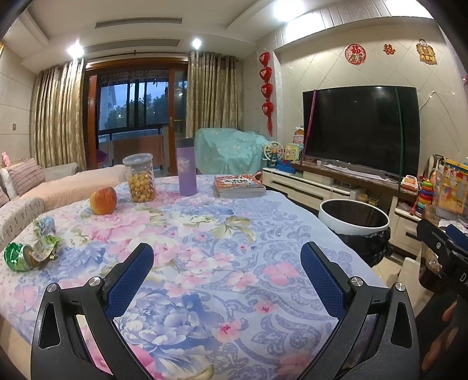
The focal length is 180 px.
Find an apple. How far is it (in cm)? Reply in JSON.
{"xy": [103, 200], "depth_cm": 42.2}
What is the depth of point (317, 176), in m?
1.46
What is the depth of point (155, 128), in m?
3.69
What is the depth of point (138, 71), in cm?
245.5
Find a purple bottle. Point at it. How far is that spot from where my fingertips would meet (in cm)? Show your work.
Where the fingertips would meet: at (224, 239), depth ≈ 13.1 cm
Purple bottle: at (186, 171), depth ≈ 57.3 cm
Ahead = object depth - fingertip depth = 57.3 - 13.1 = 44.2 cm
Right of the fingertips ≈ -12.4 cm
Down from the fingertips ≈ -10.2 cm
Distance = √(ahead² + right² + down²) = √(44.2² + (-12.4)² + (-10.2)²) = 47.0 cm
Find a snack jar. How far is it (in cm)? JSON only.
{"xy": [139, 177], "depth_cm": 51.8}
